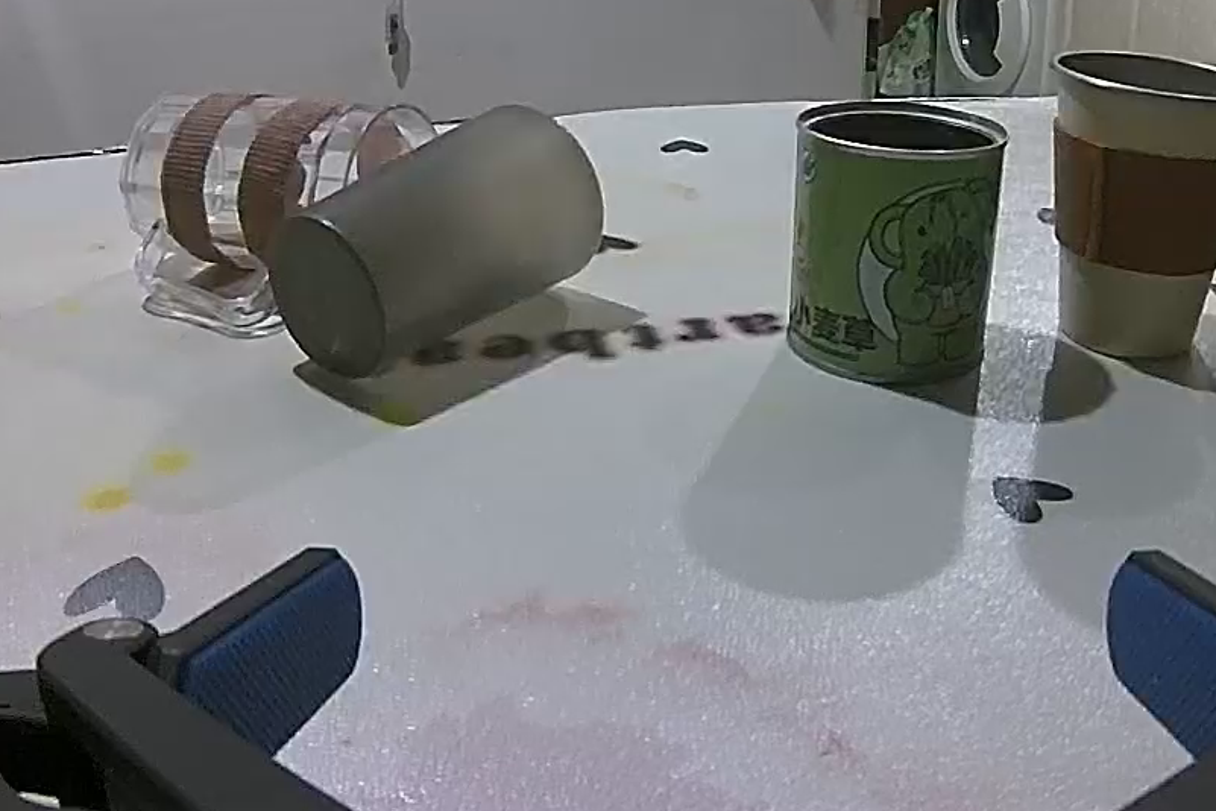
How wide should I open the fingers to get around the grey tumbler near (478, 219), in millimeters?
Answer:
62 millimeters
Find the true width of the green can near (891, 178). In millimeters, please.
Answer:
68 millimeters
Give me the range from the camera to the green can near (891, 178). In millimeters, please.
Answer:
358 millimeters
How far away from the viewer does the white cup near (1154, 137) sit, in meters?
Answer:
0.363 meters
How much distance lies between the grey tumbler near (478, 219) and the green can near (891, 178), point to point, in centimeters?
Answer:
14.1 centimeters
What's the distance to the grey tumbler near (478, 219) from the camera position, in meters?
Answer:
0.385 meters
